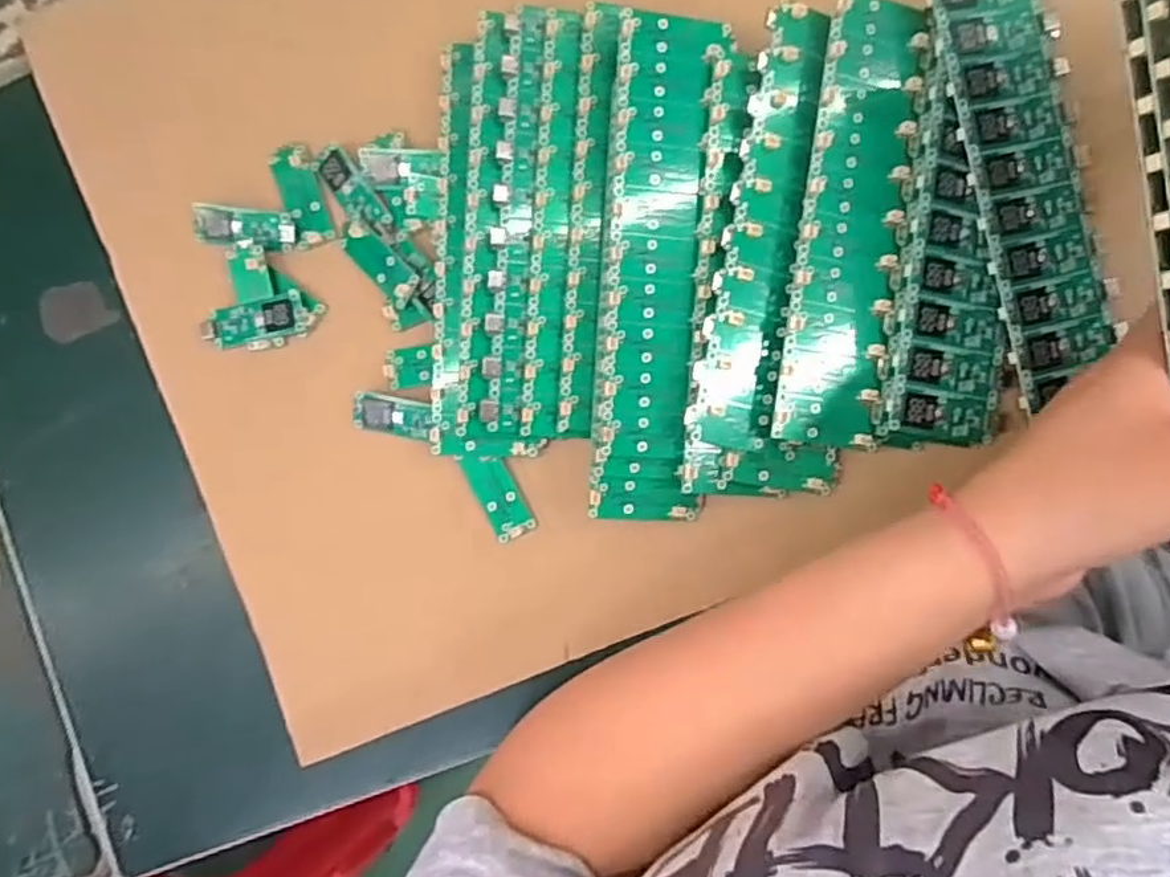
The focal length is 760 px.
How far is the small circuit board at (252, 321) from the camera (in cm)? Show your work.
Endpoints: (205, 337), (312, 313)
True size: about 5.3 cm
Size in the image = sqrt((312 - 205)^2 + (337 - 313)^2) = 110 px
Depth = focal length * true size / size in the image = 760 * 5.3 / 110 = 36.6 cm
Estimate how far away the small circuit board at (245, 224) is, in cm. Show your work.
Endpoints: (193, 222), (299, 234)
True size: about 5.1 cm
Size in the image = sqrt((299 - 193)^2 + (234 - 222)^2) = 107 px
Depth = focal length * true size / size in the image = 760 * 5.1 / 107 = 36.2 cm
